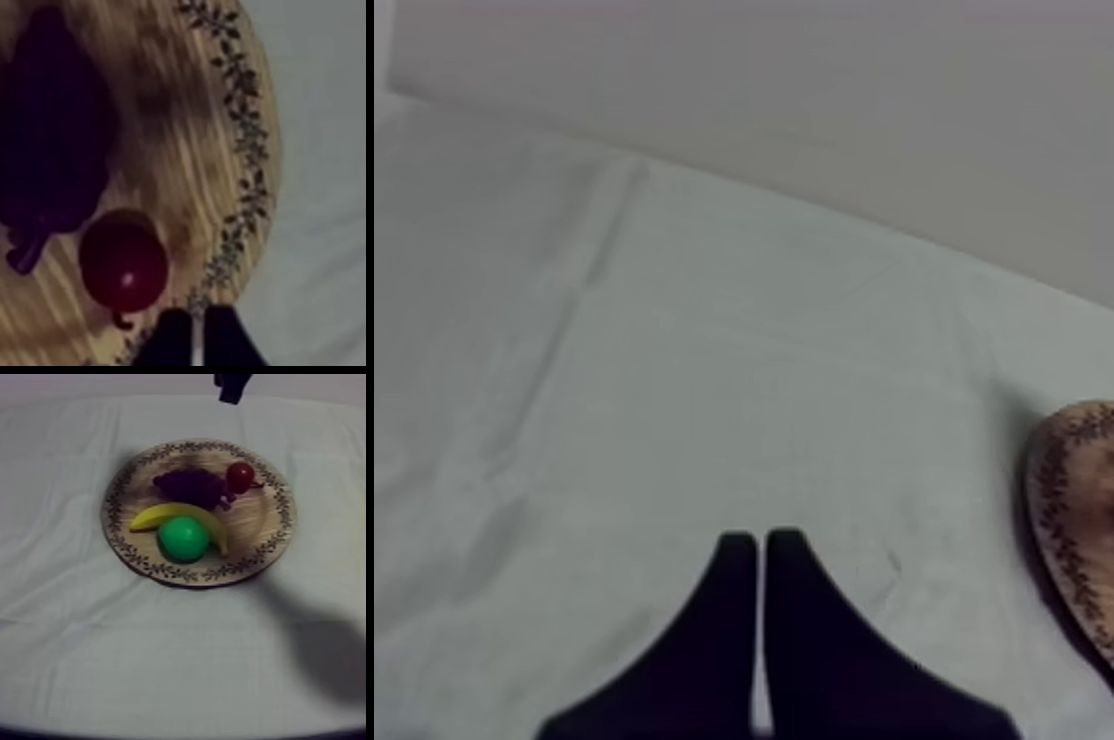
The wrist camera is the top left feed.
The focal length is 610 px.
Give your best guess for how wide the small red fruit at (x=124, y=263) is.
Options: 2.7cm | 4.6cm | 7.9cm | 1.6cm
4.6cm
How far is the small red fruit at (x=124, y=263) from where the picture was taken?
Options: 20.9cm | 30.9cm | 14.2cm | 45.8cm
30.9cm
